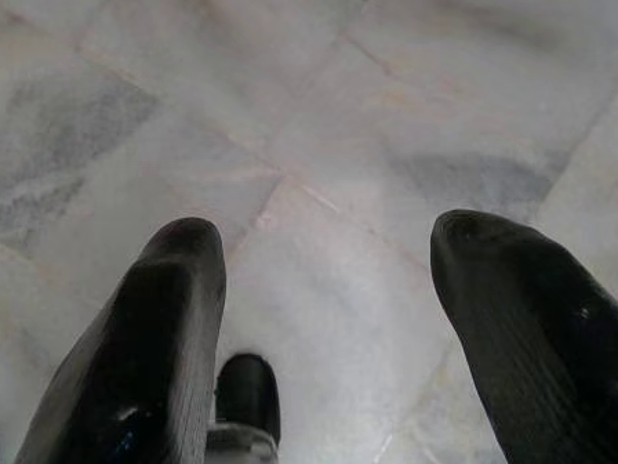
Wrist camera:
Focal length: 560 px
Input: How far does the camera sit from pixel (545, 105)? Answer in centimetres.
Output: 71
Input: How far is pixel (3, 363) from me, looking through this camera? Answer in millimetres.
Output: 630
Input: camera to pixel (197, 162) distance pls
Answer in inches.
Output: 26
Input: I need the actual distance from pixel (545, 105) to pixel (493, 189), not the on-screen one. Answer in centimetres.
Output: 13
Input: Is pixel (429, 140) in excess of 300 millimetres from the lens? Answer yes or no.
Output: yes
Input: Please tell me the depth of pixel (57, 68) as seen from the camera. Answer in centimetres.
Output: 67
